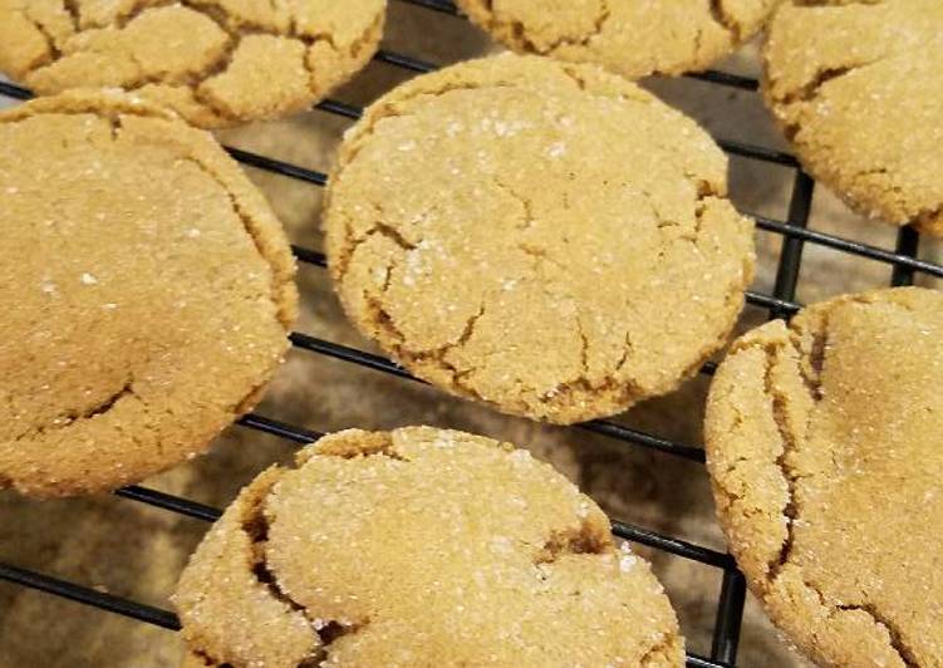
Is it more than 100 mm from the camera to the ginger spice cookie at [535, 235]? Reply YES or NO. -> YES
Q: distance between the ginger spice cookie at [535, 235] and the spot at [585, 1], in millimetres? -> 55 mm
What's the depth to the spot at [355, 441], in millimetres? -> 281 mm
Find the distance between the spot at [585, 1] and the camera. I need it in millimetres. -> 322 mm
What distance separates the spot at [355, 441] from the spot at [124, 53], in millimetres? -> 87 mm
